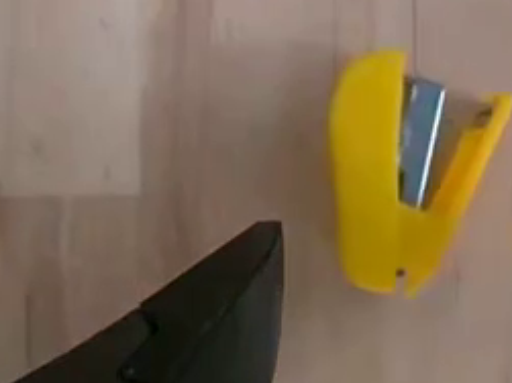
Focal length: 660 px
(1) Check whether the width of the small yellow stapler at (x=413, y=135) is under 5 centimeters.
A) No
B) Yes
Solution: B
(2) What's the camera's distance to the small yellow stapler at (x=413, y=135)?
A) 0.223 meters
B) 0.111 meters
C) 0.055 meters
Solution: B
